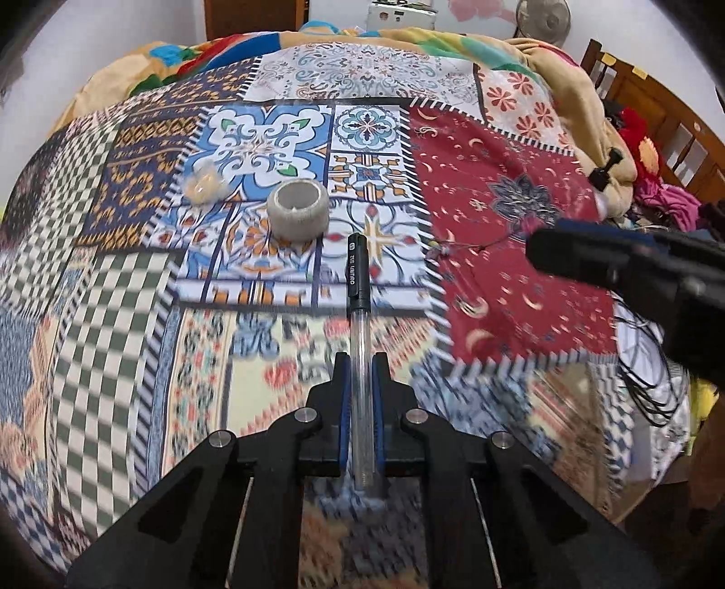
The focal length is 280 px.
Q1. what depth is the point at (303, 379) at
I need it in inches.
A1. 5.0 inches

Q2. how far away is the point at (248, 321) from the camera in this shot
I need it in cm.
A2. 13.8 centimeters

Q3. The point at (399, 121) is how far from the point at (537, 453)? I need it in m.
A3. 0.285 meters

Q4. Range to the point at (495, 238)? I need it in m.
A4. 0.185 meters

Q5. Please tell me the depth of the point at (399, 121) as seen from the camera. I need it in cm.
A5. 22.8 centimeters

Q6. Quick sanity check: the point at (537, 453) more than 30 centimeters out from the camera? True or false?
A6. False

